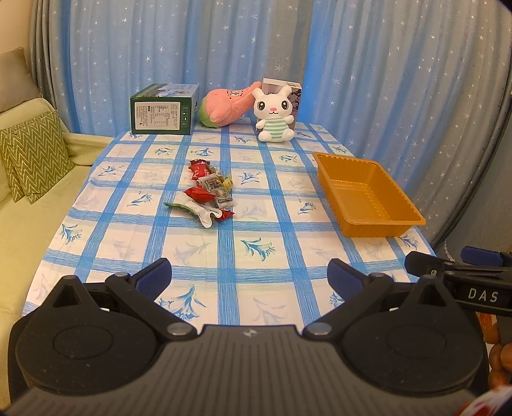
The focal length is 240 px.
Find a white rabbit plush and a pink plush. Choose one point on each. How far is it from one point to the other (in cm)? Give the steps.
White rabbit plush: pixel (272, 108), depth ≈ 71.3 cm
Pink plush: pixel (223, 106), depth ≈ 75.9 cm
Difference in the image plane ≈ 16.5 cm
Depth difference = 75.9 - 71.3 = 4.6 cm
Total distance = √(difference in the image plane² + depth difference²) = √(16.5² + 4.6²) = 17.1 cm
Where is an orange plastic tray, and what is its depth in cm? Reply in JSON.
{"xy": [368, 204], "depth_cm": 56.5}
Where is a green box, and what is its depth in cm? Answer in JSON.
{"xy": [162, 108], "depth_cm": 68.3}
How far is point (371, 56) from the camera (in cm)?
79.3
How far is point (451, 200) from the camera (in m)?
1.039
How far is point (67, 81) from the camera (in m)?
0.986
